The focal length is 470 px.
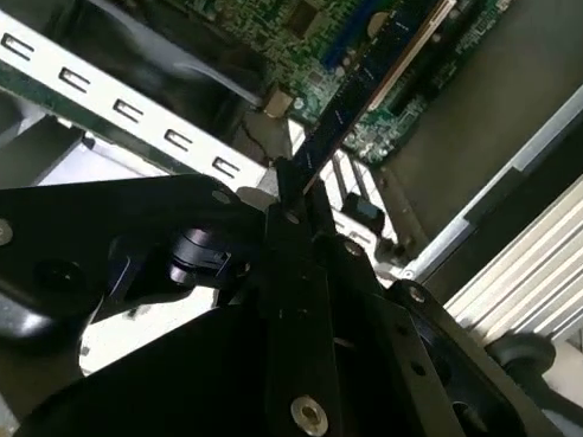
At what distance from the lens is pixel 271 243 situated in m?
0.101

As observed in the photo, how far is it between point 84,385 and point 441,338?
74mm

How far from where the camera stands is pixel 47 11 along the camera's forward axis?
0.179 m

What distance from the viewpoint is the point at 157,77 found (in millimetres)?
190

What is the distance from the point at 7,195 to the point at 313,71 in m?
0.280

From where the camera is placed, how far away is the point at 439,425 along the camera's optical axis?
0.070m

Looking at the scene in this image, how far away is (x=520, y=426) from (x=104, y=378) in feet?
0.234

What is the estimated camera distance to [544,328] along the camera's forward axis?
48.3 cm

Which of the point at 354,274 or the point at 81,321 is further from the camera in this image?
the point at 354,274

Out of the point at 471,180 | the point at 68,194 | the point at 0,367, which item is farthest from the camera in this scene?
the point at 471,180

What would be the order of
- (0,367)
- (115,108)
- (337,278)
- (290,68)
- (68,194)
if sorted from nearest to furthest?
(0,367), (68,194), (337,278), (115,108), (290,68)

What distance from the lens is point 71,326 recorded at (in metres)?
0.066

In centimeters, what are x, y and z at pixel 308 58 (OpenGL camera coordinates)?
(1.2, 11.2, -32.6)

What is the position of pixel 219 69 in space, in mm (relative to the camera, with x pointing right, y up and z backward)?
(-30, 62, -192)

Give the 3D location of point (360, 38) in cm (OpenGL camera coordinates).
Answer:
(4.8, 12.4, -32.0)

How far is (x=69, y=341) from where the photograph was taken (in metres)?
0.068

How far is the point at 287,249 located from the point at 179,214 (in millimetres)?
24

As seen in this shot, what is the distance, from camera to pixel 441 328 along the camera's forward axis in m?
0.107

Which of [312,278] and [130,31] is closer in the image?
[312,278]

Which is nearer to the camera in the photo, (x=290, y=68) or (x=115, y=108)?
(x=115, y=108)

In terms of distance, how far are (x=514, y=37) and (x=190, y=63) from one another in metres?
0.218

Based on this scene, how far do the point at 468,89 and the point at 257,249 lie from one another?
10.14 inches

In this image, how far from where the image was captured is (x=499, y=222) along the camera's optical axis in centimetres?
21.5
